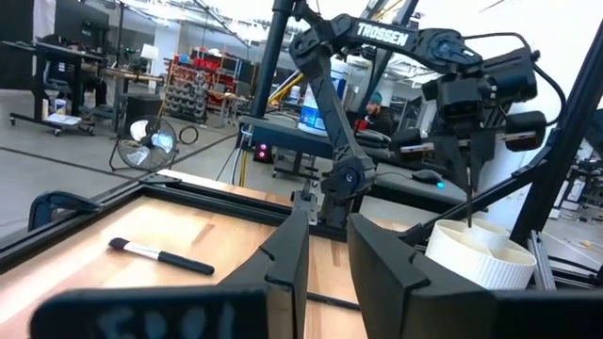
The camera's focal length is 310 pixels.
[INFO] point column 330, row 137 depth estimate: 0.57 metres.
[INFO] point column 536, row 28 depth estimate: 3.22 metres.
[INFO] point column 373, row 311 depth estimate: 0.08 metres.
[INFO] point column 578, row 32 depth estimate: 2.92 metres.
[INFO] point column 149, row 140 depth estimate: 2.86 metres.
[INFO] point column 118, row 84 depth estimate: 3.65 metres.
